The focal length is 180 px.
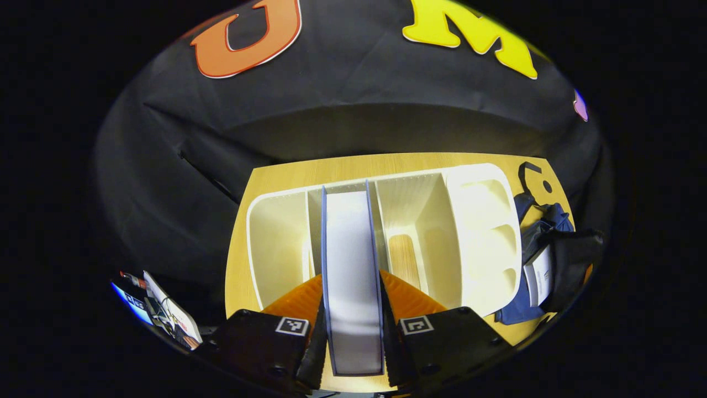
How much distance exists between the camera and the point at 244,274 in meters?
0.338

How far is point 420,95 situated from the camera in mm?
264

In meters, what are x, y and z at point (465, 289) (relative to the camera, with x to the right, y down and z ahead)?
(0.132, 0.116, 0.150)

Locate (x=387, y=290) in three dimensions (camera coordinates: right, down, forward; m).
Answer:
(0.024, 0.069, 0.106)

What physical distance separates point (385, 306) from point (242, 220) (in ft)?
1.510

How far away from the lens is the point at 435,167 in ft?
1.294

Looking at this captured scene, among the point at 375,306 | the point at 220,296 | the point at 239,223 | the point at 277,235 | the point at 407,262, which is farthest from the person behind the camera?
the point at 220,296

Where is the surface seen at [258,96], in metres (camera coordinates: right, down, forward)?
(-0.197, -0.252, 0.266)

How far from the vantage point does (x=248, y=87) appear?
239 mm

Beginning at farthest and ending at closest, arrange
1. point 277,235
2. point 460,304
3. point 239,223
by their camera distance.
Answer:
point 239,223 > point 277,235 > point 460,304

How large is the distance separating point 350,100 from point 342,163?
18.9 cm

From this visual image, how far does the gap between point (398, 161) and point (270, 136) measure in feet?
1.083

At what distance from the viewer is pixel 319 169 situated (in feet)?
1.468

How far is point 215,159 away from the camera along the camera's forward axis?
441 millimetres

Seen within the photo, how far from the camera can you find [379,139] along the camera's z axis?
1.273ft

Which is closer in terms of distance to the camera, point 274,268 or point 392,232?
point 274,268

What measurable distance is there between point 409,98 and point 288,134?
0.934 feet

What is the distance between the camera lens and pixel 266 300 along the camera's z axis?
0.545ft

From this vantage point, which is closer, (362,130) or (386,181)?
(386,181)

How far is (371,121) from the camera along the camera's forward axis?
339 mm

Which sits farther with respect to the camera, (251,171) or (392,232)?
(251,171)

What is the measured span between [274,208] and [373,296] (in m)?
0.174

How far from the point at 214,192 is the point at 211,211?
0.290 feet
